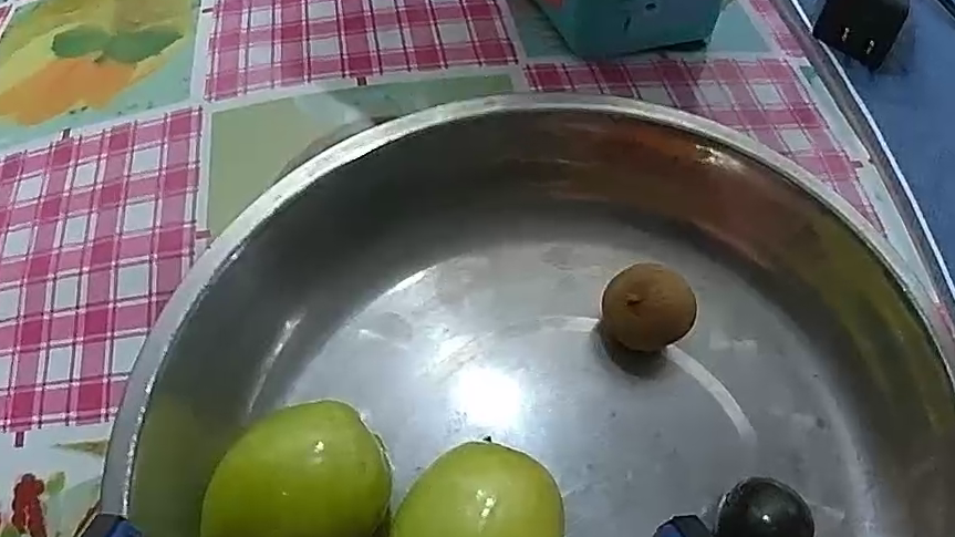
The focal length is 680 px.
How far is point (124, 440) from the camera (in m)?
0.154
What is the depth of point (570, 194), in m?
0.199
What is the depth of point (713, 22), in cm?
23.1
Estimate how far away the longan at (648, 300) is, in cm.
18.4
